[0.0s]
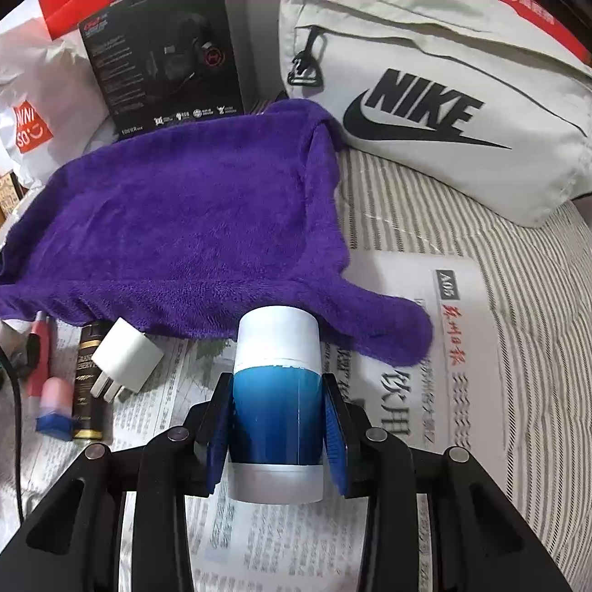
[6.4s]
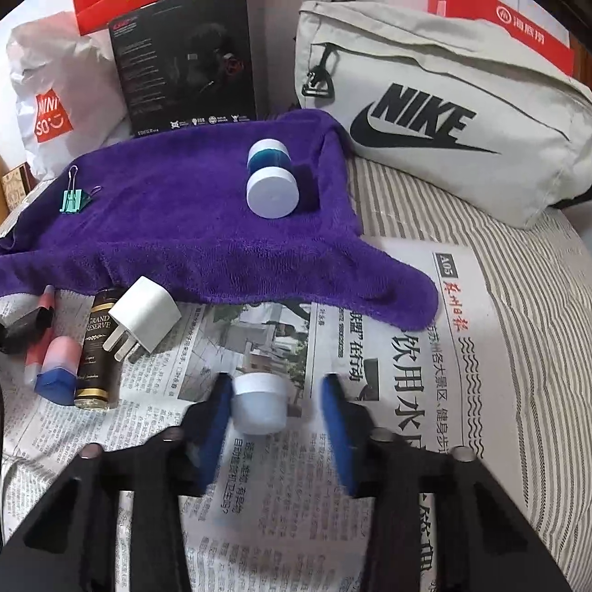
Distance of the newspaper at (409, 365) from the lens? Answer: 12.8 centimeters
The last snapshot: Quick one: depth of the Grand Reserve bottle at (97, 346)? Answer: 13.3 centimeters
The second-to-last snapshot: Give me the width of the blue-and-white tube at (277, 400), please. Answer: 3.1 centimeters
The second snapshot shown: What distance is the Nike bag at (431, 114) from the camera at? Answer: 17.4 centimeters
